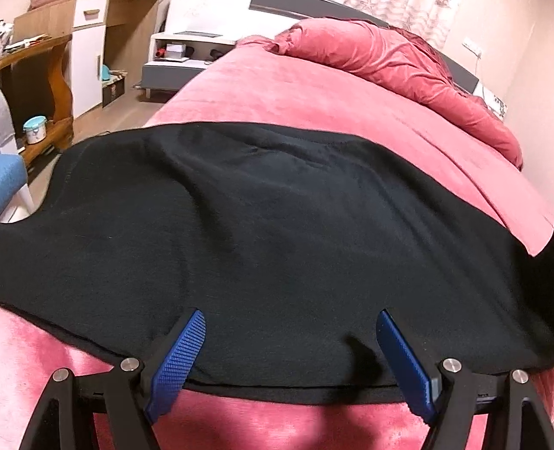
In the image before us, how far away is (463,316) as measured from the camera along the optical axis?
0.151 metres

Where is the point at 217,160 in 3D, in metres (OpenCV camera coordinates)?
(-0.047, -0.051, 0.202)

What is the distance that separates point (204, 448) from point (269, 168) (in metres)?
0.193

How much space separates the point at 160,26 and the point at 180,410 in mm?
2131

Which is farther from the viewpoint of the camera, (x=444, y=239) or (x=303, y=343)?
(x=444, y=239)

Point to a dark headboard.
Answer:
(296, 4)

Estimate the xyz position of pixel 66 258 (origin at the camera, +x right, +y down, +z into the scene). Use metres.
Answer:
(-0.122, 0.017, 0.116)

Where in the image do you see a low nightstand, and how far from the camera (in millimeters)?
(184, 55), 1359 millimeters

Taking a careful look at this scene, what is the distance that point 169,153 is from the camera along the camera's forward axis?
187 millimetres

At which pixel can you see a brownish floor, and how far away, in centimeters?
(124, 111), 126.0 centimeters

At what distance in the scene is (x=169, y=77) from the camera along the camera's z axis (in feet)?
4.238

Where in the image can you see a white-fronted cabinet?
(89, 55)

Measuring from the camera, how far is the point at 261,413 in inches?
4.12

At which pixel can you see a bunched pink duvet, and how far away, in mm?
(403, 64), 946 mm

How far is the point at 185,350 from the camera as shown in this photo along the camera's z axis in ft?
0.286

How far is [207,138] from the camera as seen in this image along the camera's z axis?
0.219 m

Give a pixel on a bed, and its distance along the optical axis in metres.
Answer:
(296,107), 0.398 metres

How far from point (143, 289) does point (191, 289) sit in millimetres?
26

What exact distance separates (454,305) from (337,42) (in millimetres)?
1089

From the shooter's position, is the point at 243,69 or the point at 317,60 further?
the point at 317,60

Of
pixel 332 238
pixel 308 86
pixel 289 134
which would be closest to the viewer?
pixel 332 238

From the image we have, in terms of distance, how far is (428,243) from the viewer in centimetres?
19.1

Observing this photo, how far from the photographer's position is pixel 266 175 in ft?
0.653
